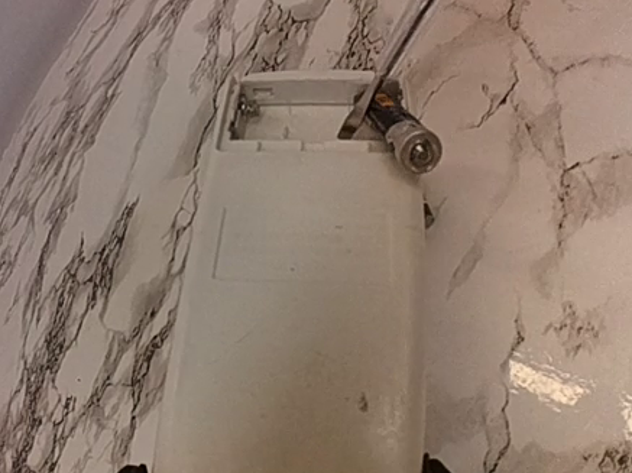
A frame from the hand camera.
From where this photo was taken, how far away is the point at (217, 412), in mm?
88 millimetres or so.
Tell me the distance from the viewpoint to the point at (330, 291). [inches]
The depth is 4 inches.
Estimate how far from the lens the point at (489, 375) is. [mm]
Roughly 139 millimetres from the viewpoint.
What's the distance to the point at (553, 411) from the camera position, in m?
Its depth is about 0.12 metres.
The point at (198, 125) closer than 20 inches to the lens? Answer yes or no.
Yes.
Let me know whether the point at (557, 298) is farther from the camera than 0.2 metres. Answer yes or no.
No.
